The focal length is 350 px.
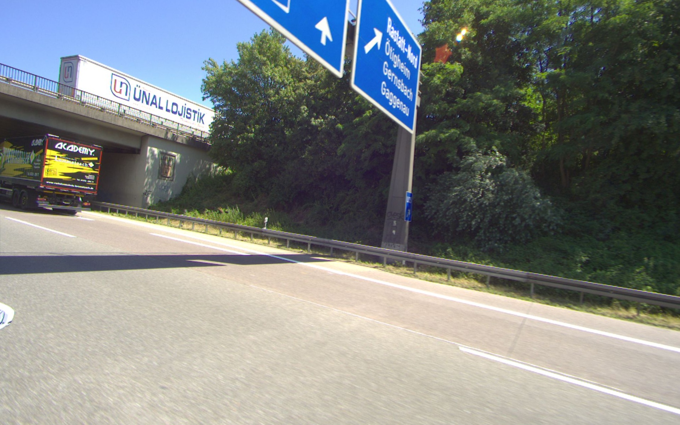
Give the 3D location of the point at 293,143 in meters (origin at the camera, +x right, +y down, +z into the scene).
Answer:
(-3.41, -5.31, 24.72)

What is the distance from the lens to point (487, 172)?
16441 mm

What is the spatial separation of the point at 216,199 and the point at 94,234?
15178 millimetres

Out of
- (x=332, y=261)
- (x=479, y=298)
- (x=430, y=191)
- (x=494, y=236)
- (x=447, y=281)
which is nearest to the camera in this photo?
(x=479, y=298)

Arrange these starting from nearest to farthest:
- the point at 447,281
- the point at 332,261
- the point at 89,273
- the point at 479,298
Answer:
the point at 89,273
the point at 479,298
the point at 447,281
the point at 332,261

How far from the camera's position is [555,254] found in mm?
13723

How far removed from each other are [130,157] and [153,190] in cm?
350

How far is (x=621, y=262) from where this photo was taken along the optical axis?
1255cm

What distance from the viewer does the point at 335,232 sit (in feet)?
63.1

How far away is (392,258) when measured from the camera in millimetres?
13536

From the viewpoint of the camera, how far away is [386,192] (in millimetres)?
18642

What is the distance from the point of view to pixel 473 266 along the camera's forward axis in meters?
11.8

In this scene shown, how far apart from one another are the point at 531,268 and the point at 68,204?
2075 cm

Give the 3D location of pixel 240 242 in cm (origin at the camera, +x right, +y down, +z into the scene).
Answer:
(-520, 99, 1796)

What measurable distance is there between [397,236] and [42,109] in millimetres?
23867

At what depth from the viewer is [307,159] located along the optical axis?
23.7 meters

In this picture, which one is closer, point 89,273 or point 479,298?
point 89,273

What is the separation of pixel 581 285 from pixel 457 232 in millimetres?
7637

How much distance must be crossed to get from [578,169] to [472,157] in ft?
27.1

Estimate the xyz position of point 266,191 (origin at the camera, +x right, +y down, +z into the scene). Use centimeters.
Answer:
(-573, -222, 2653)

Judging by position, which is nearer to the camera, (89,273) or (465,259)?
(89,273)

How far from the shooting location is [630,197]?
15.2 metres

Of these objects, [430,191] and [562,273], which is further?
[430,191]
